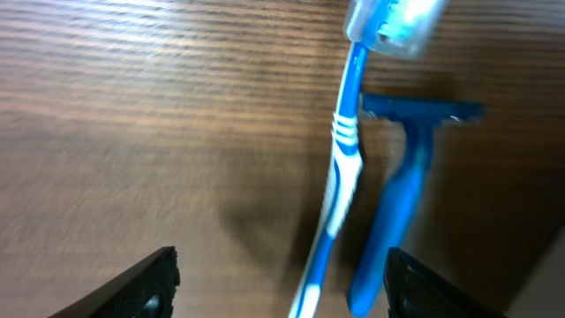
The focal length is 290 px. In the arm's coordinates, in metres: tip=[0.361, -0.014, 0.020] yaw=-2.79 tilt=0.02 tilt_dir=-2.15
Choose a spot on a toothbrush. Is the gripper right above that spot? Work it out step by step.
Toothbrush: at (346, 162)
Spot straight below the gripper: (280, 200)
Gap right in the picture ≈ 0.025 m
Gap up in the picture ≈ 0.022 m
Picture right, in the arm's axes = (cos(yaw), sin(yaw)) = (cos(-2.79), sin(-2.79)) = (-0.939, -0.344)
Picture up, in the arm's axes = (-sin(yaw), cos(yaw)) = (0.344, -0.939)
Move = gap right × picture right + gap up × picture up = 0.025 × (-0.939, -0.344) + 0.022 × (0.344, -0.939) = (-0.016, -0.029) m
New position = tip + move = (0.361, -0.014) + (-0.016, -0.029) = (0.345, -0.043) m
Distance to move = √((-0.016)² + (-0.029)²) = 0.033 m
Lined up (within 0.02 m)? 0.033 ≥ 0.02, so no
